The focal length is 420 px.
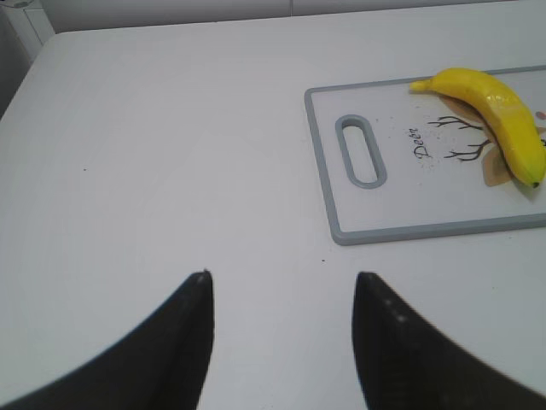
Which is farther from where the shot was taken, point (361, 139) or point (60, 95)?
point (60, 95)

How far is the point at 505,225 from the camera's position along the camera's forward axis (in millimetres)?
385

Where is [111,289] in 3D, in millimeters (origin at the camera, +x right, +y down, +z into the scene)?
(-145, 85, 372)

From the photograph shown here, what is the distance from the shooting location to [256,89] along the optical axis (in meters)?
0.539

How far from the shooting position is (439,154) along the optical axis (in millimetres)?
442

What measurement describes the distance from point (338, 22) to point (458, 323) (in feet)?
1.525

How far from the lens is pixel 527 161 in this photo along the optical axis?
1.293 ft

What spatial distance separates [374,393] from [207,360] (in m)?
0.043

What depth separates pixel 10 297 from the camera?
37.2cm

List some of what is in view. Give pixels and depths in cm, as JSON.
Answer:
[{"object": "board", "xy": [409, 231], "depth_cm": 38.3}]

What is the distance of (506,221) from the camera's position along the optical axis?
386 mm

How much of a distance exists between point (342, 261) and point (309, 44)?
34.8 centimetres

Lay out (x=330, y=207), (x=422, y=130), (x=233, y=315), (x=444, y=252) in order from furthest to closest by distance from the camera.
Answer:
1. (x=422, y=130)
2. (x=330, y=207)
3. (x=444, y=252)
4. (x=233, y=315)

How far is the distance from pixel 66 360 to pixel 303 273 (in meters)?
0.203

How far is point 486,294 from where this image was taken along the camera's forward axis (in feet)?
1.150

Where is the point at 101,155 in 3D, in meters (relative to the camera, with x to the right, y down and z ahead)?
(-0.199, -0.043, 0.480)

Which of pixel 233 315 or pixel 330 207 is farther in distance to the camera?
pixel 330 207

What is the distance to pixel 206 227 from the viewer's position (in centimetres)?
40.8
